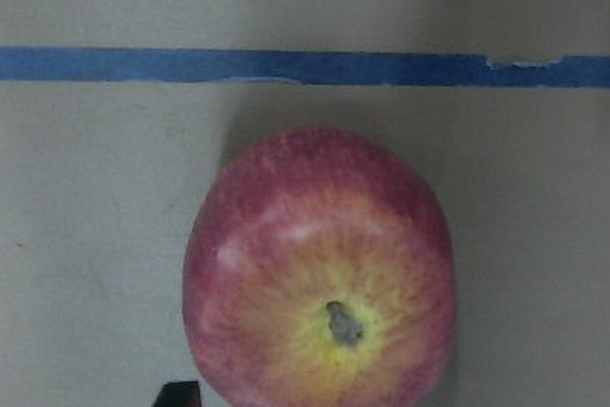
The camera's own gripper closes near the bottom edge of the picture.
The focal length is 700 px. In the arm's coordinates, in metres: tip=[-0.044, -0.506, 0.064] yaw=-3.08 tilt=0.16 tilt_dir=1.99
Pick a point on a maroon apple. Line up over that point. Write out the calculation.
Maroon apple: pixel (320, 259)
Spot straight below the gripper: (405, 365)
Error right in the picture ≈ -0.020 m
Error up in the picture ≈ 0.029 m
Picture right, in the arm's axes = (cos(yaw), sin(yaw)) = (cos(-3.08), sin(-3.08)) = (-0.998, -0.062)
Picture up, in the arm's axes = (-sin(yaw), cos(yaw)) = (0.062, -0.998)
Move = error right × picture right + error up × picture up = -0.020 × (-0.998, -0.062) + 0.029 × (0.062, -0.998) = (0.022, -0.028) m
Target = tip + move = (-0.044, -0.506) + (0.022, -0.028) = (-0.022, -0.534) m
Distance to move = √(0.022² + (-0.028)²) = 0.036 m
Lined up before moving (within 0.02 m)? 0.036 ≥ 0.02, so no
